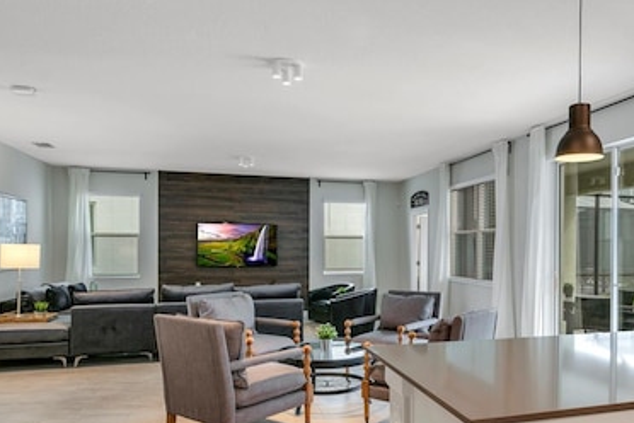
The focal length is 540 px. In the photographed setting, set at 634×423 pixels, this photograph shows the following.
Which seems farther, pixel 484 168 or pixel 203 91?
pixel 484 168

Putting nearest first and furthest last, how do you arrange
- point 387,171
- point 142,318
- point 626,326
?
point 626,326 → point 142,318 → point 387,171

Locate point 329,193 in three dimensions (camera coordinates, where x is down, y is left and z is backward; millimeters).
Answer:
(-309, -269, -9933)

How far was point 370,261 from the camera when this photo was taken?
385 inches

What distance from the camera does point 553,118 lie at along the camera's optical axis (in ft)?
16.3

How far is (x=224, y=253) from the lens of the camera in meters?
9.46

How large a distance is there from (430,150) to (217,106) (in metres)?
2.96

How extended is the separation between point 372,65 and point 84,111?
302cm

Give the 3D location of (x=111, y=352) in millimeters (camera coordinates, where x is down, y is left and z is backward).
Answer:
(1546, 2189, -6214)

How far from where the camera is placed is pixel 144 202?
9362 mm

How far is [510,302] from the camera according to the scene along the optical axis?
578 cm

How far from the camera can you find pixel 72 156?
8.06m

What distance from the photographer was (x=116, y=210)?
931 cm

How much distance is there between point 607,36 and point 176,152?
5710 millimetres

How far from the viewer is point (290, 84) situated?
420 cm

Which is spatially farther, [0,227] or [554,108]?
[0,227]

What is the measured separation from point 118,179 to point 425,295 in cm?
578

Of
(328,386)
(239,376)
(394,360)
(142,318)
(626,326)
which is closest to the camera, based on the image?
(394,360)

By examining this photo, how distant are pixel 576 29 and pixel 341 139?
354 cm

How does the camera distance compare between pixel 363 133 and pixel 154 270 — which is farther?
pixel 154 270

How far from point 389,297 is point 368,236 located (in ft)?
13.3

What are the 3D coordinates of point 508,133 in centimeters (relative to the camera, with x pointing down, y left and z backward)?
(-85, -209, -573)

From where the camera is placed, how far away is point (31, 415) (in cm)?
447
